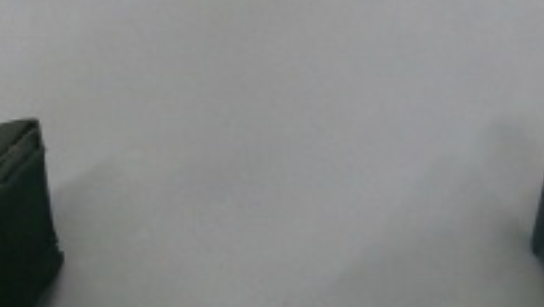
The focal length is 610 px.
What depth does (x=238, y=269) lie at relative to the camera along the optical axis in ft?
0.331

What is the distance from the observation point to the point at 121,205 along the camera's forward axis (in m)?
0.105

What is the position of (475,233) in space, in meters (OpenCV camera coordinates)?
(0.035, 0.014, 0.105)

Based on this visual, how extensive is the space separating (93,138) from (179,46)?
0.025 m

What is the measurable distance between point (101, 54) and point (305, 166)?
0.045 metres

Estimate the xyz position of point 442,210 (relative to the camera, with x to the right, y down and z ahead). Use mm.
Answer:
(30, 10, 107)

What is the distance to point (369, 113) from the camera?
115 mm

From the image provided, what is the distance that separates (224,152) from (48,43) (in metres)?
0.042

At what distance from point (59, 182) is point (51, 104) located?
16 millimetres

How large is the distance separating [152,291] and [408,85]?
6.1cm

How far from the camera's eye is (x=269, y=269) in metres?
0.101

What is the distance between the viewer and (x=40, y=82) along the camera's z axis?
0.375 ft

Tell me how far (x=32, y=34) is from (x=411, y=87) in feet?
0.246

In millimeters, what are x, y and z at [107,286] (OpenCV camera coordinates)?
(-27, 22, 99)

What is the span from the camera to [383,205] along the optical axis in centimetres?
10.7

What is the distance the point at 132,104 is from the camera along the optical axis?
0.113 m

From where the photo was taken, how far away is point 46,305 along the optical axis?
0.097 meters

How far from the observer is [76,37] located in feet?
0.390
